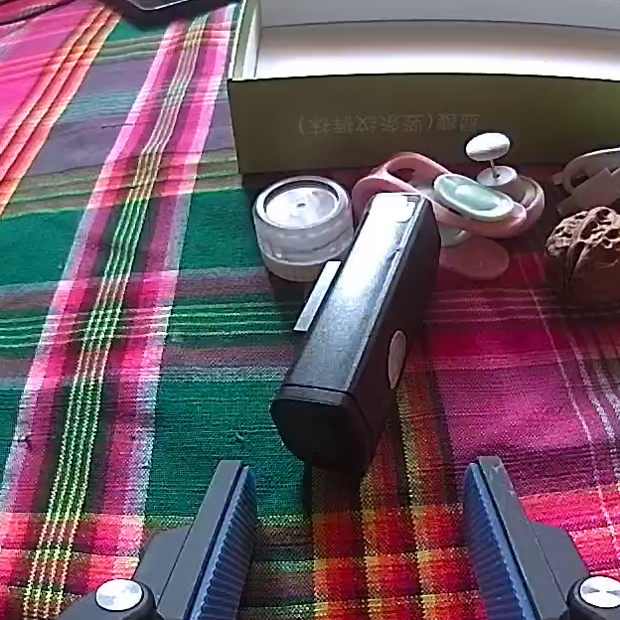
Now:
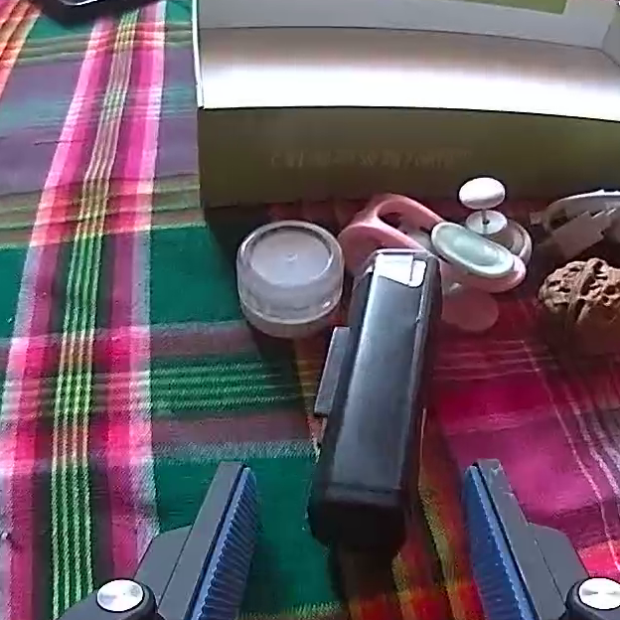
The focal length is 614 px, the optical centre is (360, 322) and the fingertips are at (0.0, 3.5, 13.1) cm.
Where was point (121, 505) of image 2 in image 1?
[125, 415]
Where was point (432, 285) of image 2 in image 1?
[422, 223]
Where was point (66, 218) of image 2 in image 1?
[120, 185]
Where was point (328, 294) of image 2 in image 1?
[334, 239]
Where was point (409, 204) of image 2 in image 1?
[421, 159]
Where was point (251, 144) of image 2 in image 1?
[279, 111]
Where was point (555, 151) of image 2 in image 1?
[584, 116]
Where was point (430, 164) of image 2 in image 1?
[453, 128]
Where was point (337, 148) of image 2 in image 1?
[360, 114]
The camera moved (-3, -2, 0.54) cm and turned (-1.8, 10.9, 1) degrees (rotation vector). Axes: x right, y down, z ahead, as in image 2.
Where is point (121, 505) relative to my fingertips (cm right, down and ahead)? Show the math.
Match in image 1: (125, 415)
Lens distortion: large, but it has little effect on this depth
Without the rotation = (125, 415) rotated by (1.8, -10.9, -1) degrees = (-18, 409)
Parallax in x = -18 - 121 = -139 px
Pixels from centre = -18 - 360 = -378 px
Depth = (focal length · move right - pixels from centre · move ahead) / parallax = (614 · (-3) - (-378) · 0.54) / (-139) = (-1842 - (-204.12)) / (-139) = -1637.88 / (-139) = 11.8 cm
Right of the camera ≈ -5.0 cm
Down from the camera ≈ 3.8 cm
From the fingertips = (right, down, depth) - fingertips = (-5.0, 3.8, 11.8) - (0.0, 3.5, 13.1) = (-5.0, 0.3, -1.3) cm
Between the fingers? maybe
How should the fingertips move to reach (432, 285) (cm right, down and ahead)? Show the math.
Match in image 1: (422, 223)
Lens distortion: small
Without the rotation = (422, 223) rotated by (1.8, -10.9, -1) degrees = (303, 203)
Parallax in x = 303 - 432 = -129 px
Pixels from centre = 303 - 360 = -57 px
Depth = (focal length · move right - pixels from centre · move ahead) / parallax = (614 · (-3) - (-57) · 0.54) / (-129) = (-1842 - (-30.78)) / (-129) = -1811.22 / (-129) = 14.0 cm
Right of the camera = (x - centre x) · depth / focal length = (432 - 360) · 14.0 / 614 = 1.6 cm
Down from the camera = (y - centre y) · depth / focal length = (285 - 322) · 14.0 / 614 = -0.8 cm
From the fingertips = (right, down, depth) - fingertips = (1.6, -0.8, 14.0) - (0.0, 3.5, 13.1) = (1.6, -4.3, 0.9) cm
Between the fingers? no
